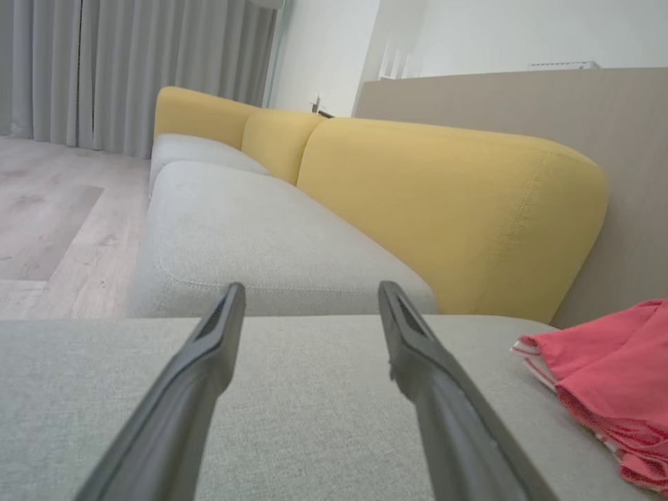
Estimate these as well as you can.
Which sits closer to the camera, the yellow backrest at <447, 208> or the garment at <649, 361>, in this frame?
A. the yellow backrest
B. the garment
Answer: B
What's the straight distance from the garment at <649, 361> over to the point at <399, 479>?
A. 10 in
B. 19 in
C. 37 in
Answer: A
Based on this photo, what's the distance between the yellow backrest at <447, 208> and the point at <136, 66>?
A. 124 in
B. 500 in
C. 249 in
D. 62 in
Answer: A
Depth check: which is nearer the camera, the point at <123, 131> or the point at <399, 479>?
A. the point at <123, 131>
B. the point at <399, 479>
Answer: B
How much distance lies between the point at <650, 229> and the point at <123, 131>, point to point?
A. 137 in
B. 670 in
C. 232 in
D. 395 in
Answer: A
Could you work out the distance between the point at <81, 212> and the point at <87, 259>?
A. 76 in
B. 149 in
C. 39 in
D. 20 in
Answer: D
